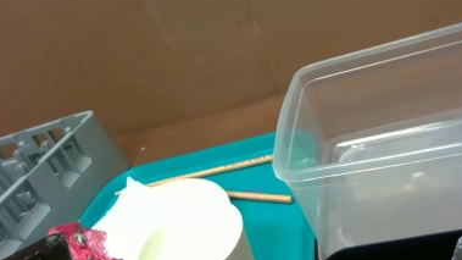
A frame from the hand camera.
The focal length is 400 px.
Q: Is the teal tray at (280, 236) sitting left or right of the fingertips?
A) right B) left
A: A
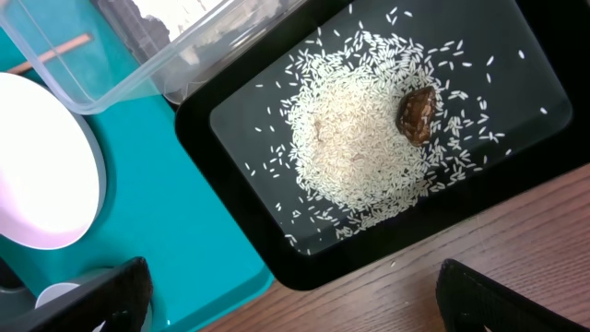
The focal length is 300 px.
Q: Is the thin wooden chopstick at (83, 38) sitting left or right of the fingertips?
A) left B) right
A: A
